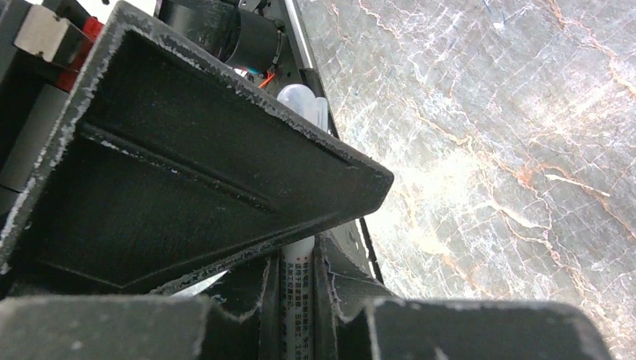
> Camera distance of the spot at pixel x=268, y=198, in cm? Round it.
10 cm
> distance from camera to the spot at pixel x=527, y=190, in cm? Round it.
25 cm
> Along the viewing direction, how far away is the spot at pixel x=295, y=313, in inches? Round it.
4 in
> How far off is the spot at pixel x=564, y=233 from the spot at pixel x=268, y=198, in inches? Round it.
8 in
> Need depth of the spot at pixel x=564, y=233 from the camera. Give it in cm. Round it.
23 cm
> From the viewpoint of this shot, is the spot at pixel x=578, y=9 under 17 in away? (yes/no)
yes
